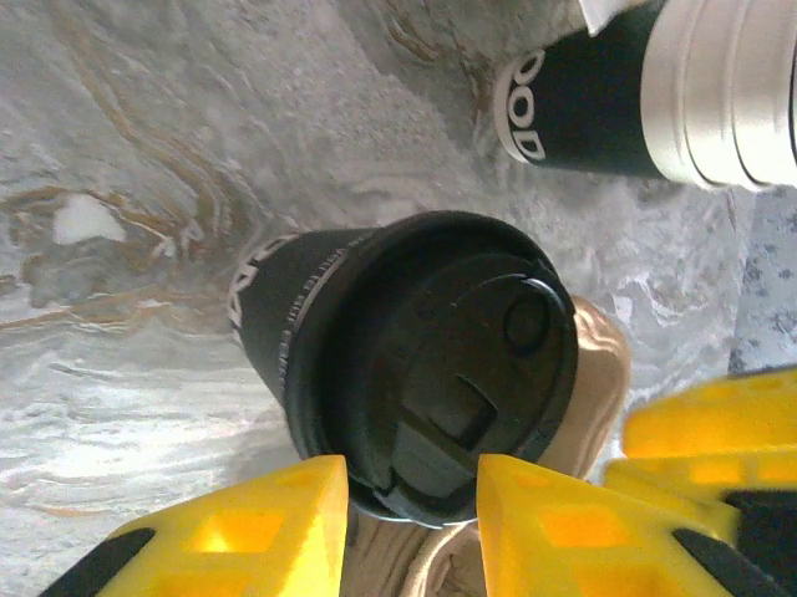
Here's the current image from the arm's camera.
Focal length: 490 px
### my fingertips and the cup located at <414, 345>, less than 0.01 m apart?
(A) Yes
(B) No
(B) No

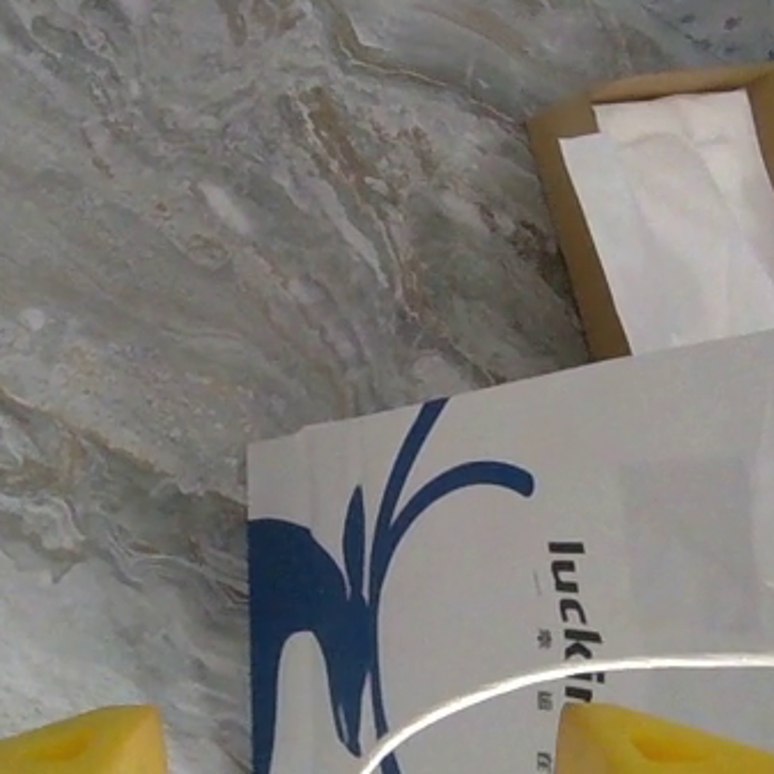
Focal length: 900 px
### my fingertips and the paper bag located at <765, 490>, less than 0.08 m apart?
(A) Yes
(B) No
(B) No

